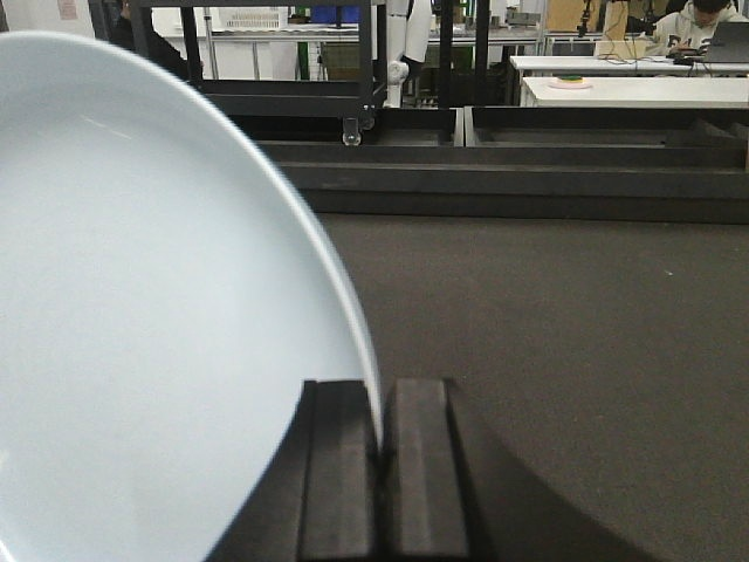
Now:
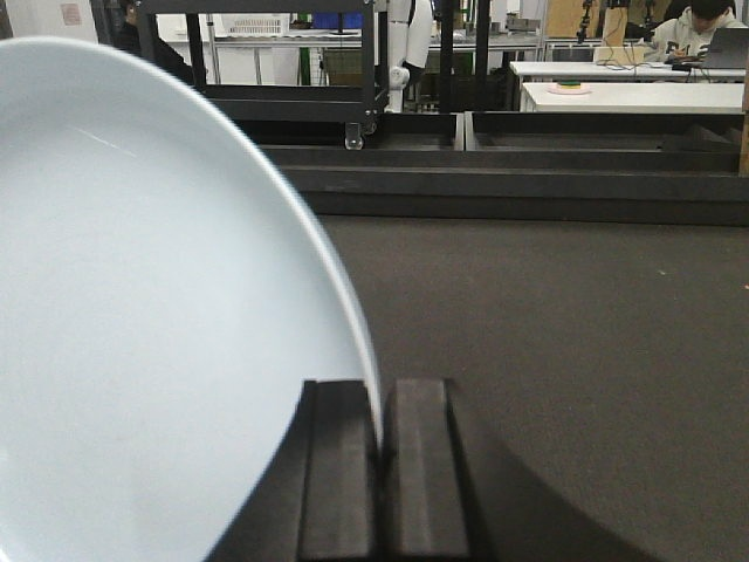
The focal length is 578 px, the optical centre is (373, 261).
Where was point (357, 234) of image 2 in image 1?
[355, 233]
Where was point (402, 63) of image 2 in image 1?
[400, 58]
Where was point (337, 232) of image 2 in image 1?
[335, 231]
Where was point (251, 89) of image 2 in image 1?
[248, 84]
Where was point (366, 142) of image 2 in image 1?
[364, 137]
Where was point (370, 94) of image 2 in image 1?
[368, 89]
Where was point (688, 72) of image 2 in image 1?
[690, 66]
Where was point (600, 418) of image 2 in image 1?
[607, 427]
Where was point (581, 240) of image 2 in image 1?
[584, 239]
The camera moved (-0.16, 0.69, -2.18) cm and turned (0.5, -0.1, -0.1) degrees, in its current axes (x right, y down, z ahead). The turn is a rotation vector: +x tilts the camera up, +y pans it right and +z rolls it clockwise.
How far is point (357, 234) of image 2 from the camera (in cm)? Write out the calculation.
Same point in image 1: (355, 233)
Lens distortion: small
Corrected for the turn = (355, 233) rotated by (-0.5, 0.1, 0.1) degrees = (356, 238)
Parallax in y = 238 - 234 = 4 px, too small to triangulate
Depth by eye ≈ 93.1 cm
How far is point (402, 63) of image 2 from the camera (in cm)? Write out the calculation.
Same point in image 1: (400, 58)
Lens distortion: small
Corrected for the turn = (400, 58) rotated by (-0.5, 0.1, 0.1) degrees = (401, 64)
Parallax in x = 401 - 402 = -1 px, too small to triangulate
Depth by eye ≈ 219.5 cm
